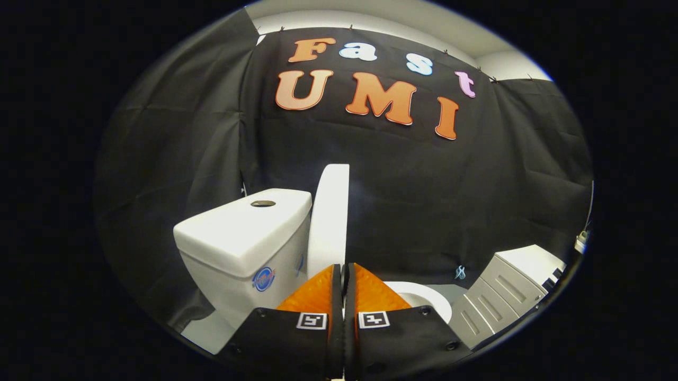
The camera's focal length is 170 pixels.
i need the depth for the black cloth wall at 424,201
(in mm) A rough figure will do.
978
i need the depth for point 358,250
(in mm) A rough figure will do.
1063
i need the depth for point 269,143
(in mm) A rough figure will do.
919
